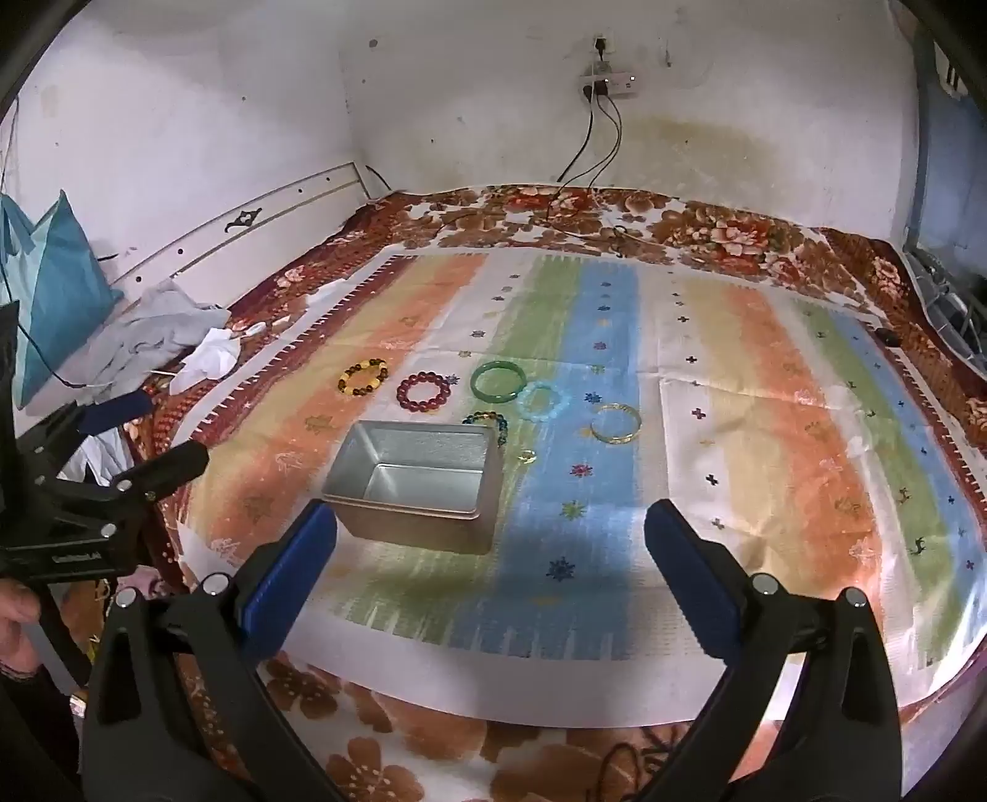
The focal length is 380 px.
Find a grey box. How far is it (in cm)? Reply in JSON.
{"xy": [423, 485], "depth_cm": 37.7}
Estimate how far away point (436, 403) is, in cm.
48.3
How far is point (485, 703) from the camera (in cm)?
17.2
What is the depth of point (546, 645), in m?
0.199
